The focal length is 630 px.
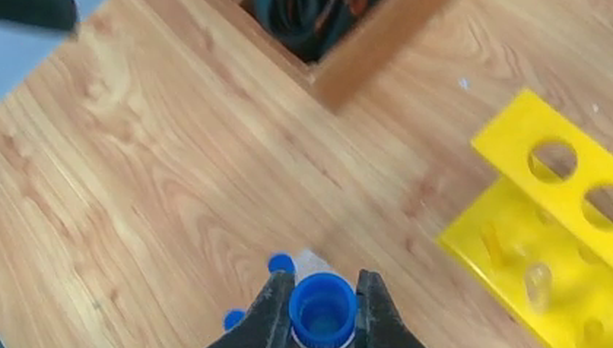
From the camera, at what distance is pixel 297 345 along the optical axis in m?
0.112

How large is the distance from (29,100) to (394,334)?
1.649 ft

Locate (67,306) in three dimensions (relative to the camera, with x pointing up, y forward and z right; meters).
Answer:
(-0.093, 0.451, -0.167)

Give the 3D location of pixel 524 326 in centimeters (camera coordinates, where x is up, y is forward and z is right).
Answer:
(-8.5, 33.7, 12.2)

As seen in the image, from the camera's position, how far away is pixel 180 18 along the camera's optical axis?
1.672 feet

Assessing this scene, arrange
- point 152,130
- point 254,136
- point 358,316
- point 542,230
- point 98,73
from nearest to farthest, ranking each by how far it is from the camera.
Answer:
point 358,316
point 542,230
point 254,136
point 152,130
point 98,73

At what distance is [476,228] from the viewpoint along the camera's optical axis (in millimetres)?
355

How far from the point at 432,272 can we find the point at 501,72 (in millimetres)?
137

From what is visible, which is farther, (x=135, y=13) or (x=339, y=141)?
(x=135, y=13)

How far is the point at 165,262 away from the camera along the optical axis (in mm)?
435

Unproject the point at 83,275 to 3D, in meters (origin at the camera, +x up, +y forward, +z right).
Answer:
(-0.072, 0.455, -0.157)

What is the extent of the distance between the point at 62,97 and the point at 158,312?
0.207 m

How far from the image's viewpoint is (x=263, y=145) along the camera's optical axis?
1.449 ft

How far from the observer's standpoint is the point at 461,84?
406 millimetres

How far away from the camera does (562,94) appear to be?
0.380 m

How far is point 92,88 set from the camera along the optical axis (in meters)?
0.515

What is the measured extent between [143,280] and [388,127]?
0.196 m

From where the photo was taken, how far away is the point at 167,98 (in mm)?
486

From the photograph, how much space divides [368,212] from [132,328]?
0.178 metres

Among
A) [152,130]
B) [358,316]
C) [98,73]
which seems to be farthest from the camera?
[98,73]

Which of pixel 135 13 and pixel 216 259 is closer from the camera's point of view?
pixel 216 259

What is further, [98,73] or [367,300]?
[98,73]

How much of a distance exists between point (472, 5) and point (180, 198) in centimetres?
24.1
